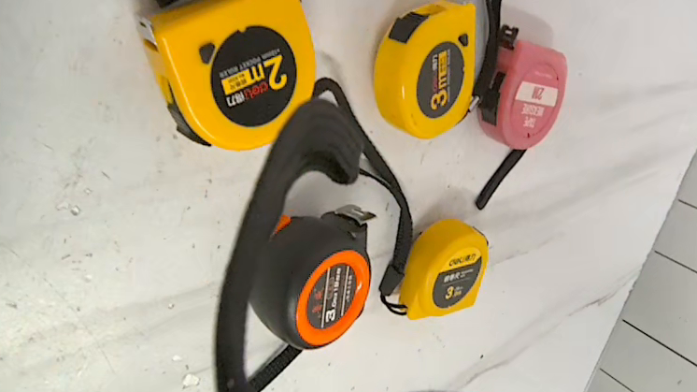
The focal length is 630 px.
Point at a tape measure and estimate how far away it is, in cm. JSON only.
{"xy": [232, 54], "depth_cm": 22.7}
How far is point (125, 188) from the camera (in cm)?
24.6
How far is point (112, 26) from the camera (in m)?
0.221
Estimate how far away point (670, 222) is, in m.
0.715
